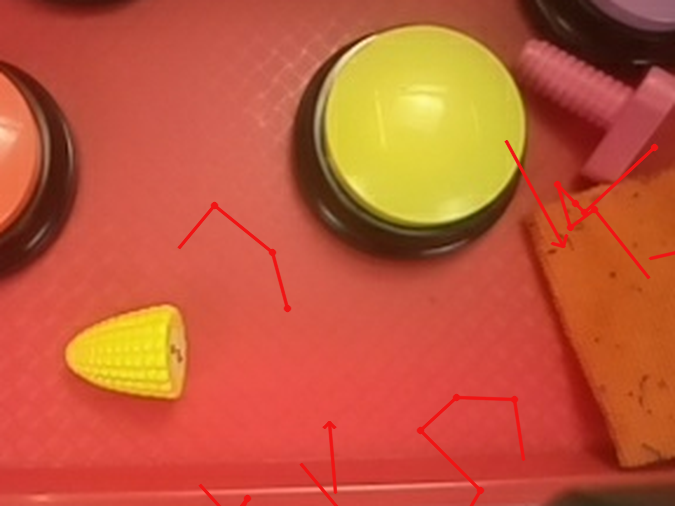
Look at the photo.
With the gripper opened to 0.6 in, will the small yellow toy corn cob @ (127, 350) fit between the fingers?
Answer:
No.
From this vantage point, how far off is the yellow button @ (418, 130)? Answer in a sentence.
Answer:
The camera sees the yellow button @ (418, 130) at a depth of 11 in.
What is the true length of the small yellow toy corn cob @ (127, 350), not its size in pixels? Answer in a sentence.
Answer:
Tip to tip, the small yellow toy corn cob @ (127, 350) measures about 2 in.
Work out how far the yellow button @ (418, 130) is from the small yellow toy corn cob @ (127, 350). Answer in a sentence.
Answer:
The distance from the yellow button @ (418, 130) to the small yellow toy corn cob @ (127, 350) is 5 in.
